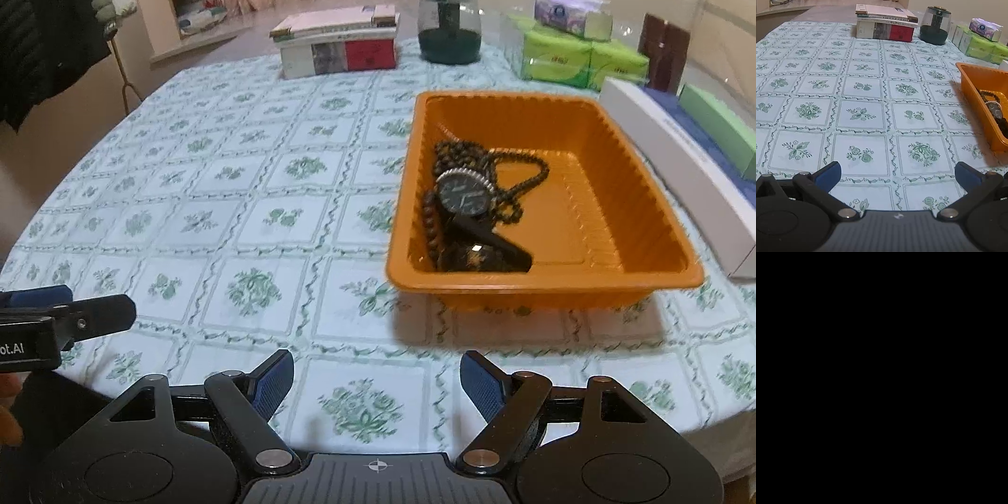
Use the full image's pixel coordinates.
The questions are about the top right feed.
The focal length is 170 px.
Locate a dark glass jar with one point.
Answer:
(934, 29)

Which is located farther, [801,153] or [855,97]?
[855,97]

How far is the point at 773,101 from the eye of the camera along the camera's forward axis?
29.5cm

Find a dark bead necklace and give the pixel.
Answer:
(989, 93)

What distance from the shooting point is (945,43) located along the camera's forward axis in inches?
25.57

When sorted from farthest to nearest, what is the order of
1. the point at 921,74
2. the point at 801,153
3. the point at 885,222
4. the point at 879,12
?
the point at 879,12 → the point at 921,74 → the point at 801,153 → the point at 885,222

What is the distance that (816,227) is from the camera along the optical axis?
5.1 centimetres

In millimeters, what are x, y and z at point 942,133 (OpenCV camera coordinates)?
(107, 14, 293)

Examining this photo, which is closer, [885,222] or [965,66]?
[885,222]

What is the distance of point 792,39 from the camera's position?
51.6 cm

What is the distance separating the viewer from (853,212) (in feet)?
0.21

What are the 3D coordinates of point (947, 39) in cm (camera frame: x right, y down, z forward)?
(30.3, -40.5, 70.5)

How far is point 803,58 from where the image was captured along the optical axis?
0.42 metres

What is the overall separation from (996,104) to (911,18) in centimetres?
44.6

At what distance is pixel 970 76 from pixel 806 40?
0.54 metres

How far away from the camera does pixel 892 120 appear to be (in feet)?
1.00

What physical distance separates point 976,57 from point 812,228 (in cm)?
75.9

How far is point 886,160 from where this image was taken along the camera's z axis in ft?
0.81

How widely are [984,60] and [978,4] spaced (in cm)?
104.5

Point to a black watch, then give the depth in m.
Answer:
(995, 110), 0.293 m
